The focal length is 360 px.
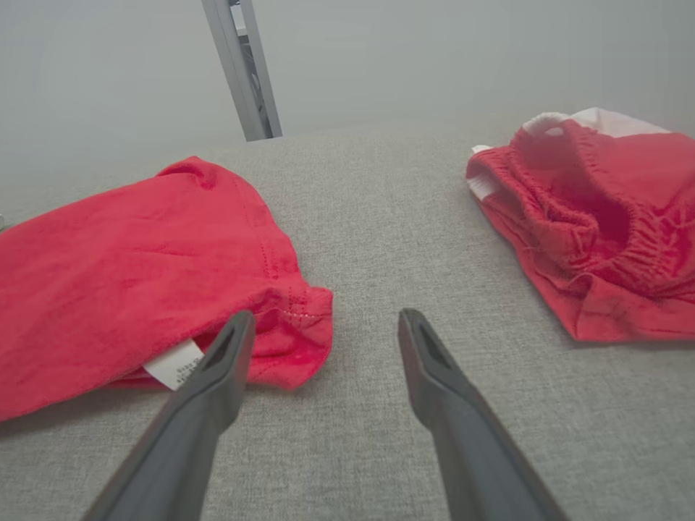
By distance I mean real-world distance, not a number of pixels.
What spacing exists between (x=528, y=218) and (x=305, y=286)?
10.9cm

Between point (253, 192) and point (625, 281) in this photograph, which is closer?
point (625, 281)

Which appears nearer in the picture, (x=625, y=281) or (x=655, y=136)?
(x=625, y=281)

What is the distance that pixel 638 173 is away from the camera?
0.656 feet

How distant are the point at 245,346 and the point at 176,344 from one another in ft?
0.18

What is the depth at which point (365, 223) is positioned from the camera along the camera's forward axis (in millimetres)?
227

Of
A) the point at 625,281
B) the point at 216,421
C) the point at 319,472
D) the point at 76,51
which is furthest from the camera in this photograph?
the point at 76,51

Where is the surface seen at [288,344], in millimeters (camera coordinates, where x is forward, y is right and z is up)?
(142, -24, -35)

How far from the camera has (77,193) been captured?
31.0cm

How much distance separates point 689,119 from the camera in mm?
677

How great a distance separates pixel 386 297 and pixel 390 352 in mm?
32

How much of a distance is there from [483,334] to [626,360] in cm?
5.6

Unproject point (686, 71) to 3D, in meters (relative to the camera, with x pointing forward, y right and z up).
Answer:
(0.622, 0.557, 0.310)

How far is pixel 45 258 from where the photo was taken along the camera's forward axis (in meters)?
0.16

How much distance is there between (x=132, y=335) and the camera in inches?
5.12

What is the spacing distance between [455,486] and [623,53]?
2.540ft

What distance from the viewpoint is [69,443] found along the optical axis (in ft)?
0.45

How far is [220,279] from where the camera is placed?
0.518 ft

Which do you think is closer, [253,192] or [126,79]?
[253,192]

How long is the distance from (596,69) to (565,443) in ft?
2.29

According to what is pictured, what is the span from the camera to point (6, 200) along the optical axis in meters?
0.33

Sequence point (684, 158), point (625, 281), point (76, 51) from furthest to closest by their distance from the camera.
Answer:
point (76, 51) → point (684, 158) → point (625, 281)

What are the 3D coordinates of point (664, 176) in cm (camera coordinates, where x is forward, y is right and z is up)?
(19.2, 16.1, 4.2)
